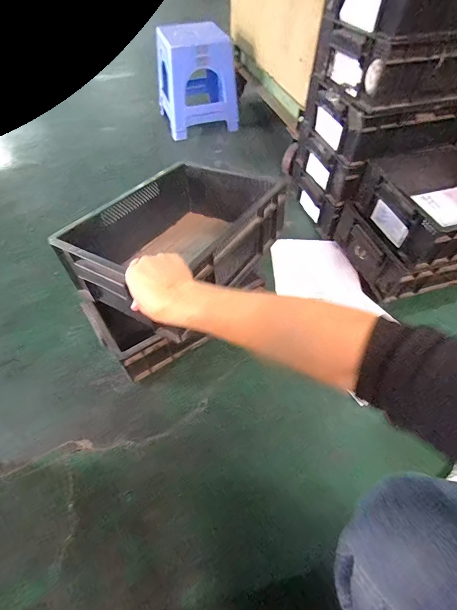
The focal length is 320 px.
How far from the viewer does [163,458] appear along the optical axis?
22.57 inches

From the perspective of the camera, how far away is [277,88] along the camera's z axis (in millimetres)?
1093

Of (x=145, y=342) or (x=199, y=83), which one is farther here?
(x=199, y=83)

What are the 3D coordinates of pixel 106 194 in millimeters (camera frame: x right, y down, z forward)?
(-394, -357, 1033)

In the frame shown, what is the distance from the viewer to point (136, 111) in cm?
138.8

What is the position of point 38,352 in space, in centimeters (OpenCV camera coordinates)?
(-40.6, 10.0, 68.3)

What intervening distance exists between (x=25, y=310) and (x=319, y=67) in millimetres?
877

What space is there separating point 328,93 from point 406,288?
0.473 meters

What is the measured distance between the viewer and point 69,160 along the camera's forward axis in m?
1.144

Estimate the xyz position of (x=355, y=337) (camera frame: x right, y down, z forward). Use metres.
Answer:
(0.096, 0.025, 0.243)

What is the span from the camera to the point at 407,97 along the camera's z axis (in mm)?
635

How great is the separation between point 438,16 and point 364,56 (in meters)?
0.133

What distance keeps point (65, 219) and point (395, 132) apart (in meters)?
0.891

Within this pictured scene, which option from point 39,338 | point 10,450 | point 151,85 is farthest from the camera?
point 151,85

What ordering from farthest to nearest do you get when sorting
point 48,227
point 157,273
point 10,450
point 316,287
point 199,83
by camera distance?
point 199,83 → point 48,227 → point 316,287 → point 10,450 → point 157,273

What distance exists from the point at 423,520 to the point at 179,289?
0.915 ft

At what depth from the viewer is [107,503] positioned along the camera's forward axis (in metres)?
0.527

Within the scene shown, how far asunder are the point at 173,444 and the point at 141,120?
1.299 m

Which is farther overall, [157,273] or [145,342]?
[145,342]

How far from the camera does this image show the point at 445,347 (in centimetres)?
21.9

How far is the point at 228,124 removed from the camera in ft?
4.103

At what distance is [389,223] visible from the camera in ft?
2.324

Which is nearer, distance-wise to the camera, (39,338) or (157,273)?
(157,273)
